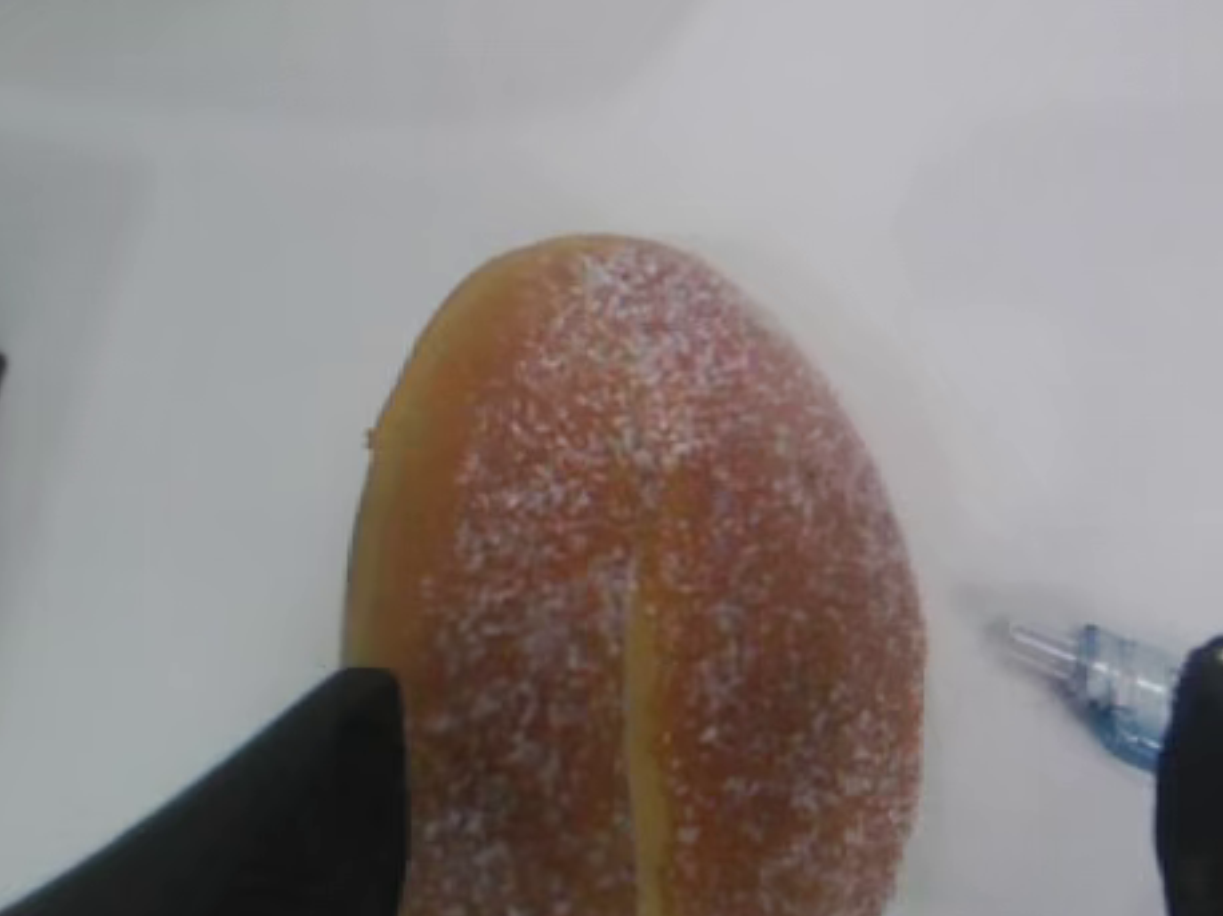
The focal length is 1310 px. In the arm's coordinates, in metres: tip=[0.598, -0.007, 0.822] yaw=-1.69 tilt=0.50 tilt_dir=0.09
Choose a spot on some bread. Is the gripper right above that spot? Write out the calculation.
Bread: pixel (650, 671)
Where the gripper would land: (791, 737)
Error right in the picture ≈ -0.013 m
Error up in the picture ≈ 0.008 m
Picture right, in the arm's axes = (cos(yaw), sin(yaw)) = (cos(-1.69), sin(-1.69)) = (-0.119, -0.993)
Picture up, in the arm's axes = (-sin(yaw), cos(yaw)) = (0.993, -0.119)
Move = error right * picture right + error up * picture up = -0.013 * (-0.119, -0.993) + 0.008 * (0.993, -0.119) = (0.009, 0.012) m
Goal = tip + move = (0.598, -0.007) + (0.009, 0.012) = (0.607, 0.005) m
Distance to move = sqrt(0.009^2 + 0.012^2) = 0.015 m
Lined up (within 0.02 m)? 0.015 < 0.02, so yes
